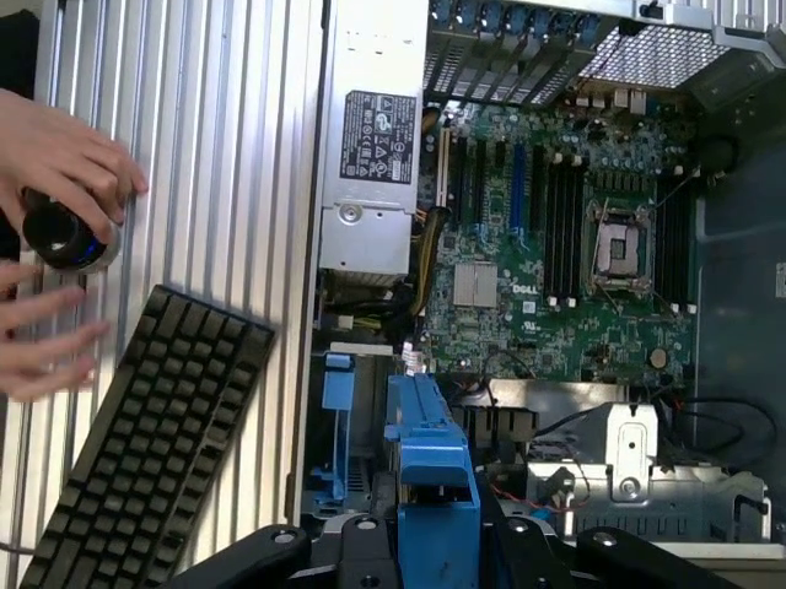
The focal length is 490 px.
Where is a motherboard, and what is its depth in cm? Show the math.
Pixel: (553, 234)
Opposite edges: (556, 379), (560, 108)
Span in pixels = sqrt((560 - 556)^2 + (379 - 108)^2) = 271 px
Actual span ≈ 28.6 cm
Depth = focal length * actual span / span in pixels = 490 * 28.6 / 271 = 51.7 cm
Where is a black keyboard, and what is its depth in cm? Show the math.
Pixel: (154, 442)
Opposite edges: (89, 431), (208, 488)
Span in pixels = sqrt((208 - 89)^2 + (488 - 431)^2) = 132 px
Actual span ≈ 12.0 cm
Depth = focal length * actual span / span in pixels = 490 * 12.0 / 132 = 44.5 cm
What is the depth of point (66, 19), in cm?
48.3
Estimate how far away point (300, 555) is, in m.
0.09
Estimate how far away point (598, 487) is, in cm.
41.2
